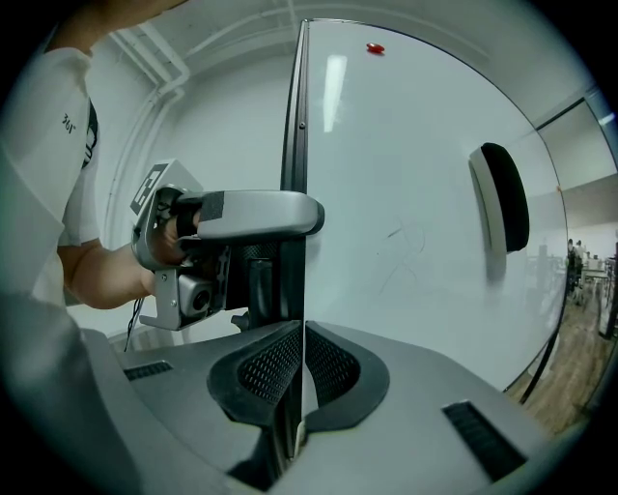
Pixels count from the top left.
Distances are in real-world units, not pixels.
spatial distance the point at (220, 227) to the point at (329, 192) ... 8 cm
the point at (290, 263) depth estimate ... 11 cm
greater camera distance (the point at (279, 251), the point at (220, 227)) ... The point at (279, 251)
farther item, the point at (406, 139) vs the point at (212, 144) ... The point at (212, 144)
measured depth of the point at (361, 126) ... 11 cm
the point at (329, 192) camera depth ... 11 cm
